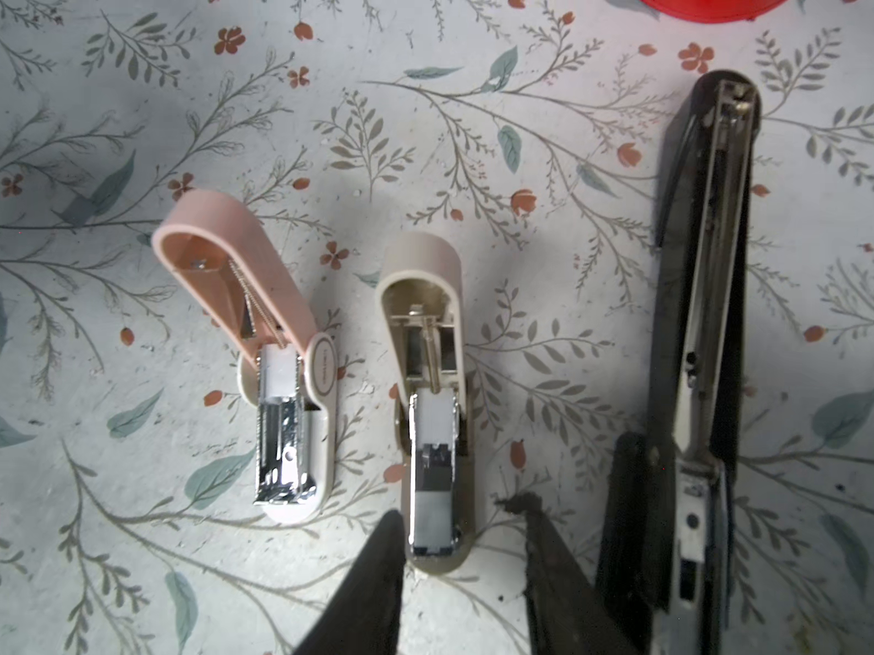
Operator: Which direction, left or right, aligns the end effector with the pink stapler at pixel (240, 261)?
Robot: Left
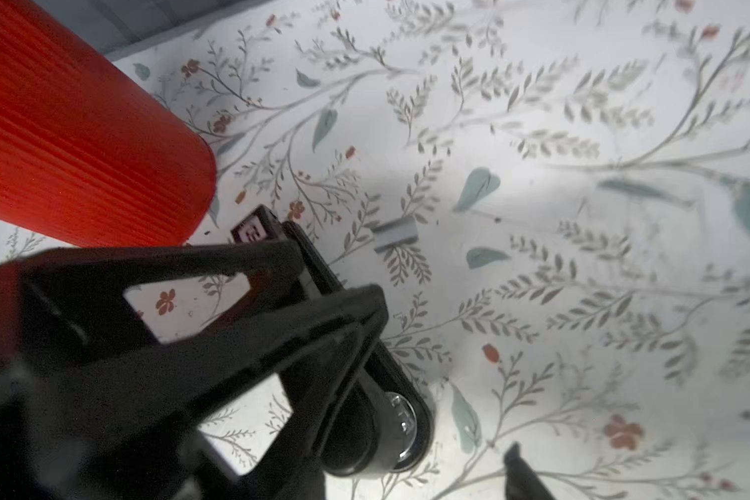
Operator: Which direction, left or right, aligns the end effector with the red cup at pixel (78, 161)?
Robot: Left
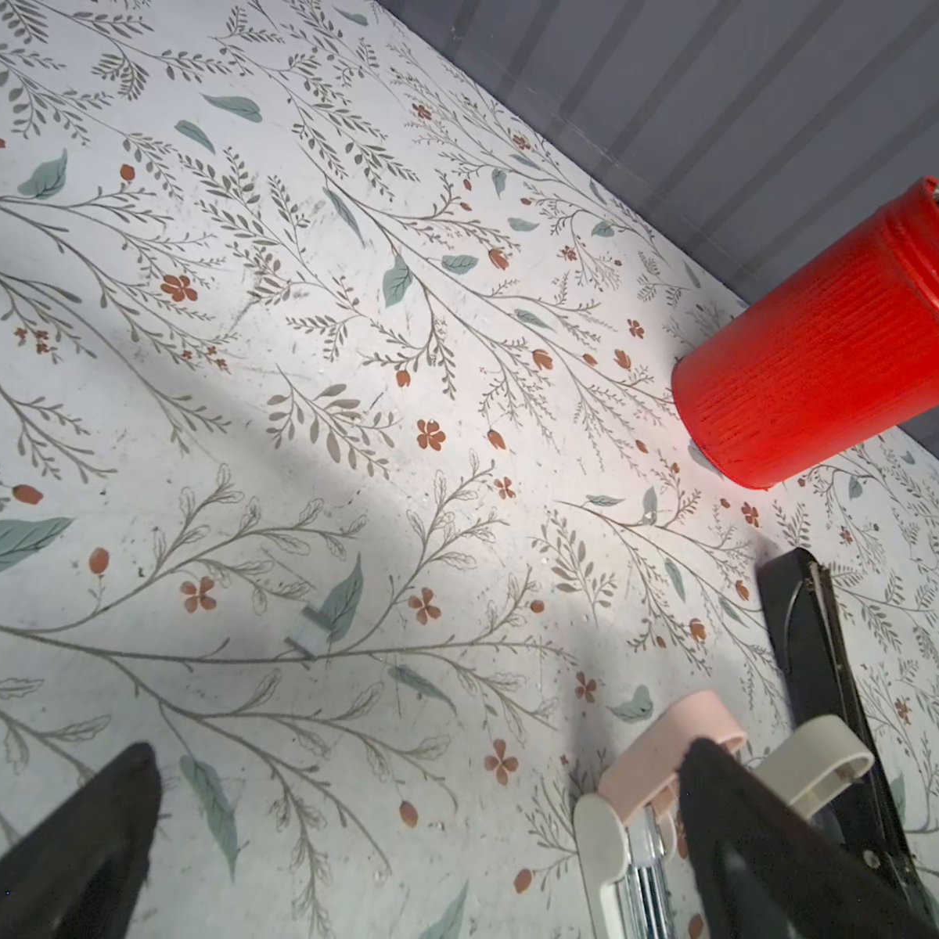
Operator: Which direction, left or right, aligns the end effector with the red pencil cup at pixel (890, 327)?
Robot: Right
